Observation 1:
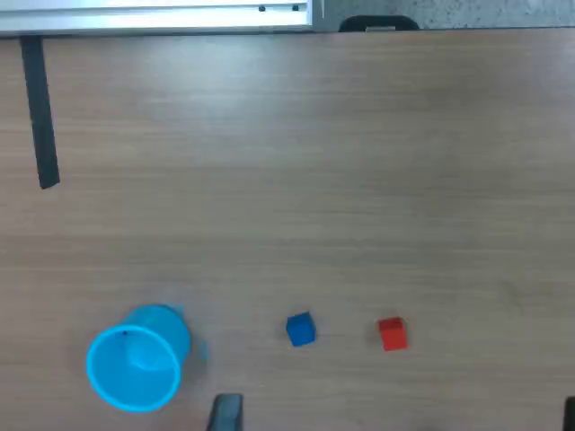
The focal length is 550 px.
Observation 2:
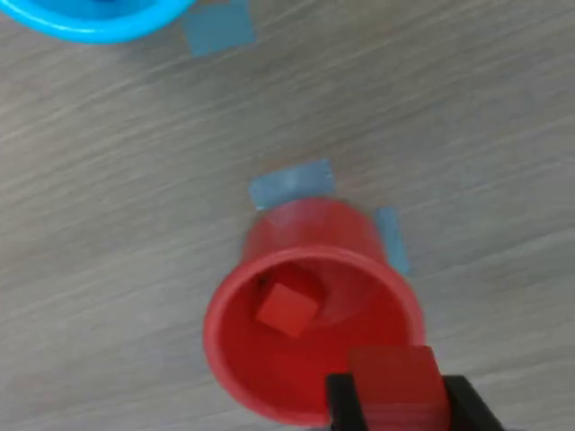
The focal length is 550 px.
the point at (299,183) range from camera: 28 cm
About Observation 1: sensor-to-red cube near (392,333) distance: 59 cm
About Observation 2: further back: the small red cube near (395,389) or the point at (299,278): the point at (299,278)
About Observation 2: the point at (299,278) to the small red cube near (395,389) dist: 14 cm
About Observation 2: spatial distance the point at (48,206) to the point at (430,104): 20 cm
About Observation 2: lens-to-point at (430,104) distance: 26 cm
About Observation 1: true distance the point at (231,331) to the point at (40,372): 24 cm
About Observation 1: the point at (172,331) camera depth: 59 cm
